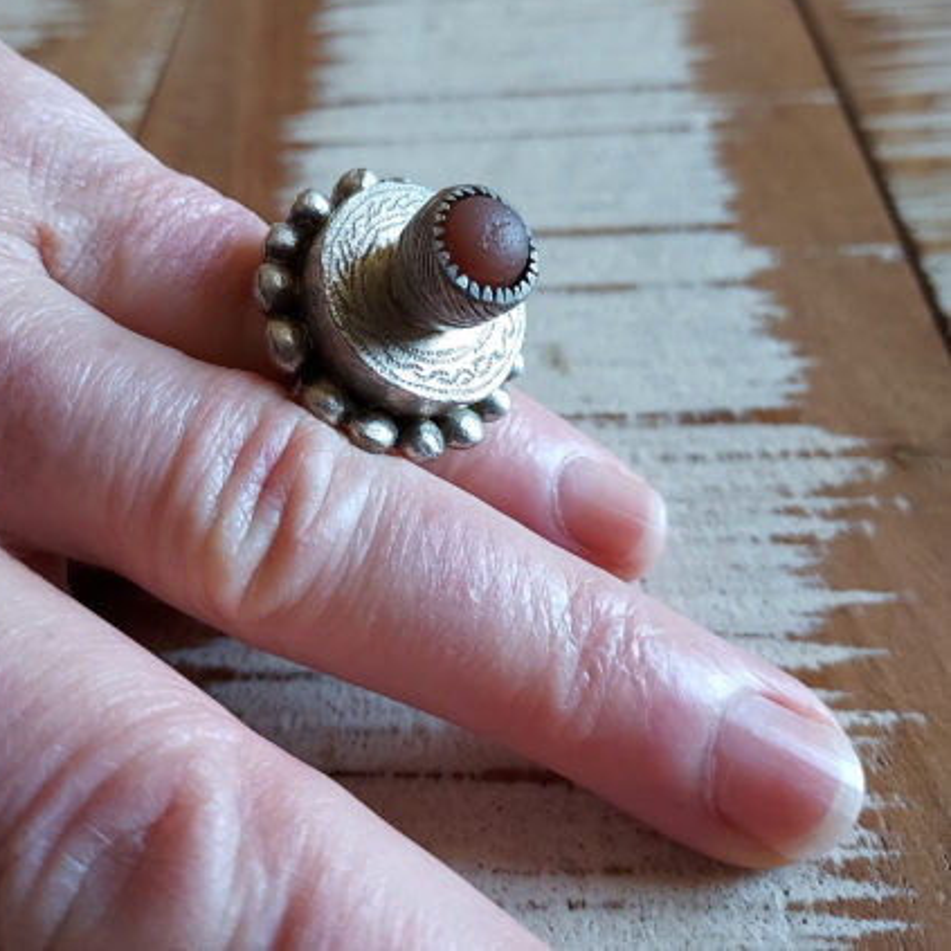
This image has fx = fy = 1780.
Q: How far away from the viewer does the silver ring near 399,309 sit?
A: 15 cm
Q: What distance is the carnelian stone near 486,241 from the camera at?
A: 14 cm
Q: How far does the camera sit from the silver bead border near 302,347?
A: 16 cm
